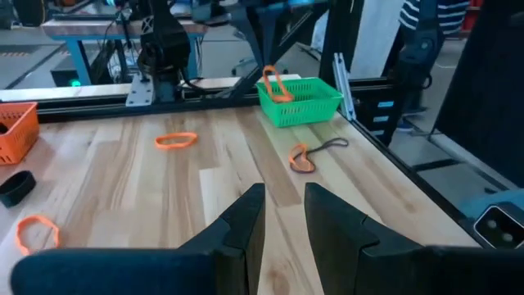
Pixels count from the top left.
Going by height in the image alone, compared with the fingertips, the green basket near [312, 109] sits higher.
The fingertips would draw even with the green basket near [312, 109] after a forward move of 41.8 centimeters.
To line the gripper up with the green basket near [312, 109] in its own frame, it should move 8.3 centimeters right and 4.8 centimeters down.
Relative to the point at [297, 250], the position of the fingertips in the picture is higher.
